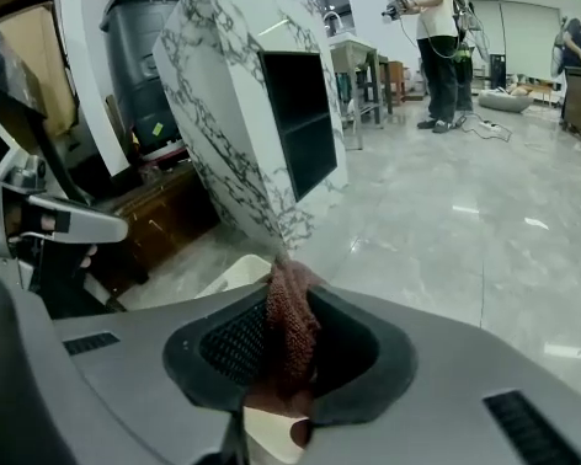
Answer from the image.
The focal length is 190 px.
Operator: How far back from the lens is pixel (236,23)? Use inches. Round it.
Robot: approx. 9 inches
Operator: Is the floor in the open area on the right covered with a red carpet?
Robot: No, the floor there is bare, shiny and pale grey.
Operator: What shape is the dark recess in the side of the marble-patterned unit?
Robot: Rectangular
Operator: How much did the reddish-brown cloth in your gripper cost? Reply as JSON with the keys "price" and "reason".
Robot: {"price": null, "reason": "The photo doesn't show what the cloth cost, so I can't tell."}
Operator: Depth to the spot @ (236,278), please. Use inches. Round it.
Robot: approx. 19 inches
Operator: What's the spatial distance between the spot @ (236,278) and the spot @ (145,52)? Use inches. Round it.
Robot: approx. 45 inches
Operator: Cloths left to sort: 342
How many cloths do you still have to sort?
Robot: I still have 342 cloths to sort.
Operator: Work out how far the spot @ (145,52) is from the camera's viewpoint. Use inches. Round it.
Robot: approx. 20 inches
